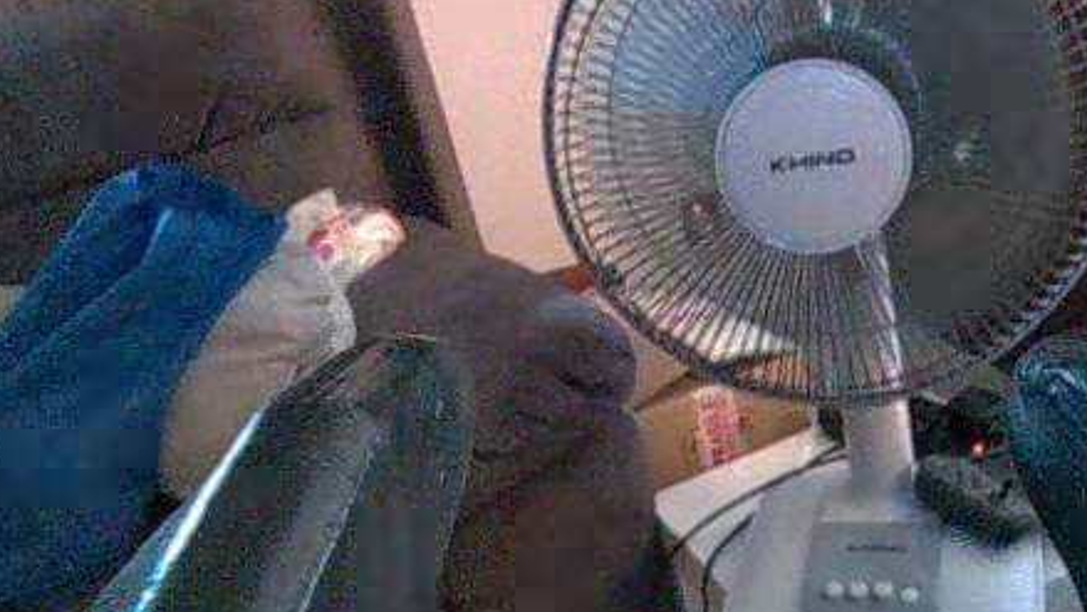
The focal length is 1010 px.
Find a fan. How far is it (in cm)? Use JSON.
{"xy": [840, 87], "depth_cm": 51.9}
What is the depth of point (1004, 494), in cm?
75.9
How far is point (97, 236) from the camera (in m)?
0.862
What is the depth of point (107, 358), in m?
0.815
